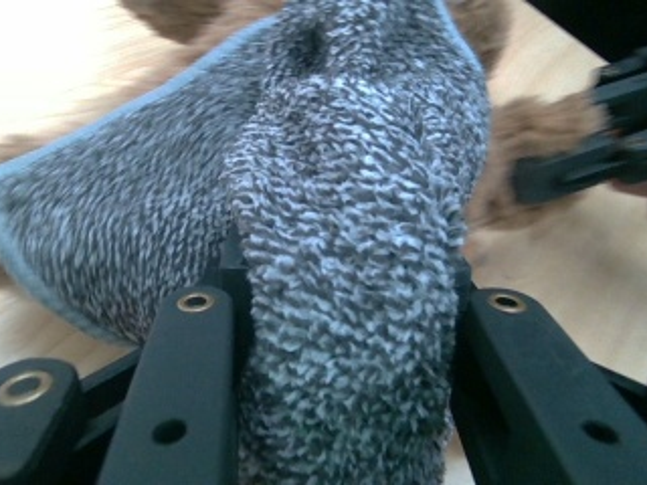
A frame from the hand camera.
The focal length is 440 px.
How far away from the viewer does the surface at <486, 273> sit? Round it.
26 centimetres, roughly.

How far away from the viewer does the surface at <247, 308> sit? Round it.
8 centimetres, roughly.

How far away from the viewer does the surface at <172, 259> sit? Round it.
11 centimetres, roughly.

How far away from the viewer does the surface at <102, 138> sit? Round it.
12 centimetres, roughly.

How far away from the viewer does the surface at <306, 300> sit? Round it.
8 centimetres, roughly.

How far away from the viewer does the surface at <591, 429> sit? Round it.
5 centimetres, roughly.

